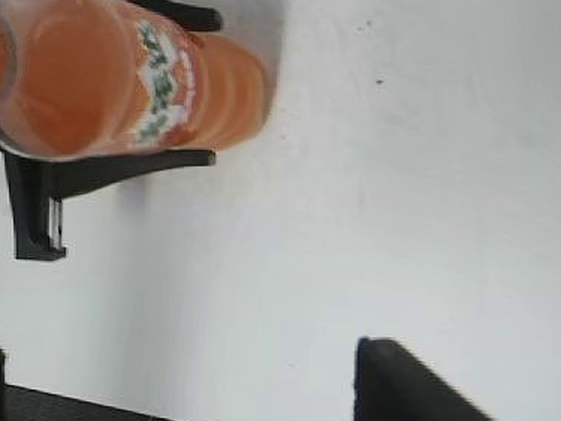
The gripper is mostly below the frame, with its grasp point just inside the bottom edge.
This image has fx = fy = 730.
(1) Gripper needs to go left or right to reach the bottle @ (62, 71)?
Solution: left
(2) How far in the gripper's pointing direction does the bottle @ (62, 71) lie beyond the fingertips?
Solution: 125 millimeters
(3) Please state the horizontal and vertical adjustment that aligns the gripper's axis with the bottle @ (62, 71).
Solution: left by 33 millimeters, up by 30 millimeters
